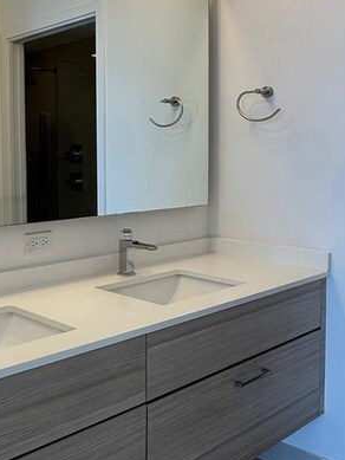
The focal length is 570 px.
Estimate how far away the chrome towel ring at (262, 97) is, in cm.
223.8
